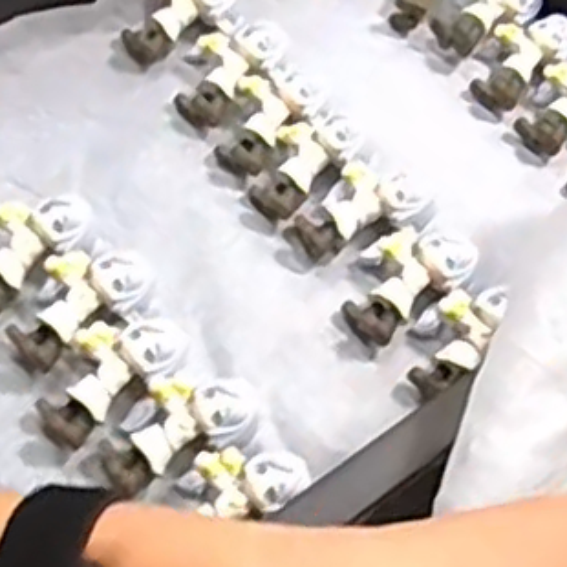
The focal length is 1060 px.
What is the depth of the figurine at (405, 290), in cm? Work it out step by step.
Opposite edges: (353, 332), (467, 240)
Physical span ≈ 6.5 cm
Apparent span = √((467 - 353)² + (332 - 240)²) = 146 px
Distance from the camera = focal length · physical span / apparent span = 1060 · 6.5 / 146 = 47.2 cm
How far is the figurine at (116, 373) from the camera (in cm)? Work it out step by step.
Opposite edges: (43, 429), (176, 326)
Physical span ≈ 6.9 cm
Apparent span = √((176 - 43)² + (429 - 326)²) = 168 px
Distance from the camera = focal length · physical span / apparent span = 1060 · 6.9 / 168 = 43.5 cm
